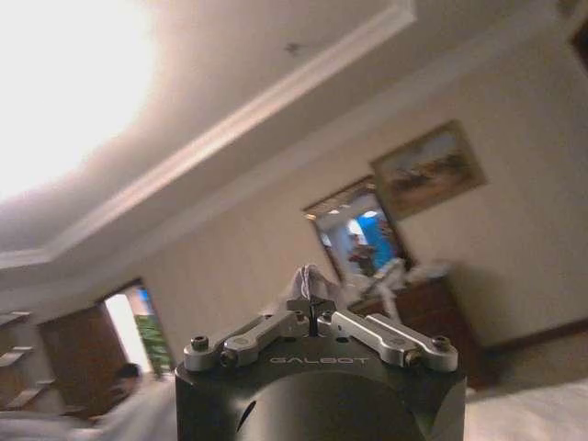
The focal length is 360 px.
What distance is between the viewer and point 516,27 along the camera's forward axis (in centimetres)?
269.2

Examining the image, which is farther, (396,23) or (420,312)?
(420,312)

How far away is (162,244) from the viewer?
3938 mm

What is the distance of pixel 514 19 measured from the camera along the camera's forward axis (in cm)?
267.3

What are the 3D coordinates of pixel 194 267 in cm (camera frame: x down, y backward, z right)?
(47.3, -379.9, -100.4)

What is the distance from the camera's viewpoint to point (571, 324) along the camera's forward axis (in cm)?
272.0

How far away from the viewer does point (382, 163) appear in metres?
3.119

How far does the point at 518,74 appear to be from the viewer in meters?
2.764

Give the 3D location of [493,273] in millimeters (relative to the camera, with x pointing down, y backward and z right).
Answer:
(404, -2863, 1641)

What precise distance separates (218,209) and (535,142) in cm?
282.3

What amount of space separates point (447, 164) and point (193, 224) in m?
2.505

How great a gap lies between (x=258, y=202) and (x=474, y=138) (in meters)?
1.971

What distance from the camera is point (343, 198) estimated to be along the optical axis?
10.600 ft

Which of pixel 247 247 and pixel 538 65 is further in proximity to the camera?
pixel 247 247

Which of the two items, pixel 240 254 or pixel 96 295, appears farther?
pixel 96 295

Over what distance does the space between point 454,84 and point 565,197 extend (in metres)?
1.214

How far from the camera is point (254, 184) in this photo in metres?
3.534
